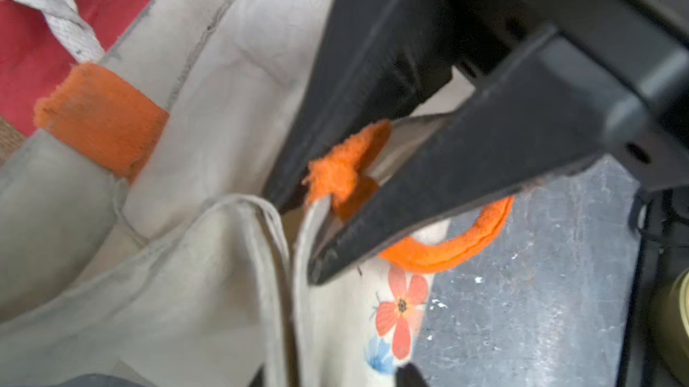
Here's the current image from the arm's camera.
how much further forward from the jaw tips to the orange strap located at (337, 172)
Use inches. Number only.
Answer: 0.9
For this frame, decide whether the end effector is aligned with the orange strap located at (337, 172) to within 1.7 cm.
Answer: No.
